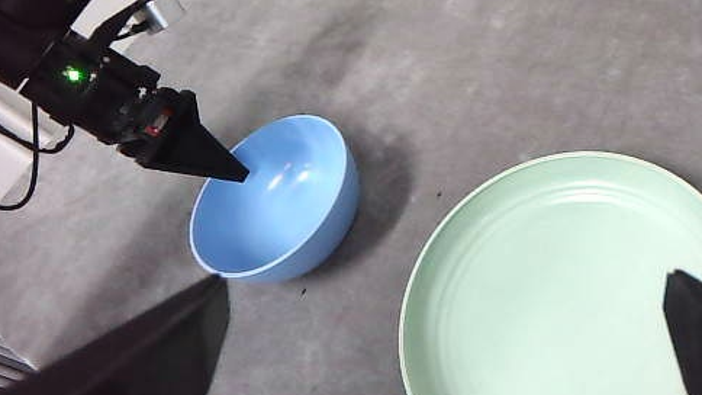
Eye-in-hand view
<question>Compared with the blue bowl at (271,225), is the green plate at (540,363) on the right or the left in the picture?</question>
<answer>right</answer>
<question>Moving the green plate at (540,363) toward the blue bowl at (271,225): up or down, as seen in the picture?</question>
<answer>up</answer>
